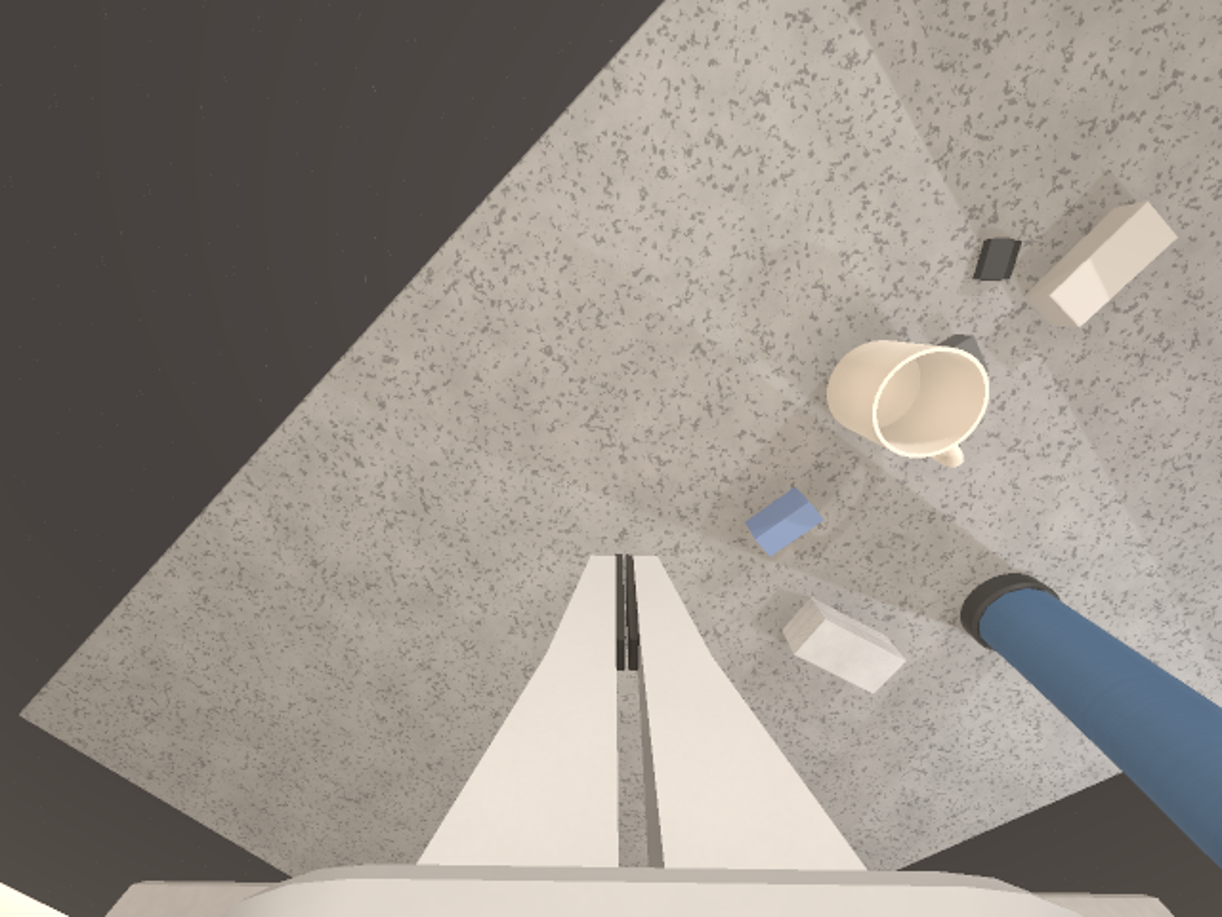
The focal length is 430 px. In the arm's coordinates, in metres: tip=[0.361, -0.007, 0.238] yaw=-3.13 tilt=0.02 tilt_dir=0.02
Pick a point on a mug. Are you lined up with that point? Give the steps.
Mug: pixel (911, 400)
Spot straight below the gripper: (622, 376)
Error right in the picture ~ 0.268 m
Error up in the picture ~ -0.018 m
Picture right, in the arm's axes = (cos(yaw), sin(yaw)) = (cos(-3.13), sin(-3.13)) = (-1.000, -0.012)
Picture up, in the arm's axes = (-sin(yaw), cos(yaw)) = (0.012, -1.000)
Move = error right * picture right + error up * picture up = 0.268 * (-1.000, -0.012) + (-0.018) * (0.012, -1.000) = (-0.268, 0.015) m
New position = tip + move = (0.361, -0.007) + (-0.268, 0.015) = (0.093, 0.008) m
Distance to move = sqrt((-0.268)**2 + 0.015**2) = 0.268 m
Lined up (within 0.02 m)? 0.268 >= 0.02, so no
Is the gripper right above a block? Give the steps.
Block: pixel (783, 522)
Spot straight below the gripper: (622, 376)
Error right in the picture ~ 0.155 m
Error up in the picture ~ -0.130 m
Picture right, in the arm's axes = (cos(yaw), sin(yaw)) = (cos(-3.13), sin(-3.13)) = (-1.000, -0.012)
Picture up, in the arm's axes = (-sin(yaw), cos(yaw)) = (0.012, -1.000)
Move = error right * picture right + error up * picture up = 0.155 * (-1.000, -0.012) + (-0.130) * (0.012, -1.000) = (-0.157, 0.128) m
New position = tip + move = (0.361, -0.007) + (-0.157, 0.128) = (0.204, 0.121) m
Distance to move = sqrt((-0.157)**2 + 0.128**2) = 0.203 m
Lined up (within 0.02 m)? 0.203 >= 0.02, so no
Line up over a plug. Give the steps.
Plug: pixel (997, 258)
Spot straight below the gripper: (622, 376)
Error right in the picture ~ 0.306 m
Error up in the picture ~ 0.100 m
Picture right, in the arm's axes = (cos(yaw), sin(yaw)) = (cos(-3.13), sin(-3.13)) = (-1.000, -0.012)
Picture up, in the arm's axes = (-sin(yaw), cos(yaw)) = (0.012, -1.000)
Move = error right * picture right + error up * picture up = 0.306 * (-1.000, -0.012) + 0.100 * (0.012, -1.000) = (-0.305, -0.104) m
New position = tip + move = (0.361, -0.007) + (-0.305, -0.104) = (0.056, -0.111) m
Distance to move = sqrt((-0.305)**2 + (-0.104)**2) = 0.322 m
Already lined up (within 0.02 m)? 0.322 >= 0.02, so no
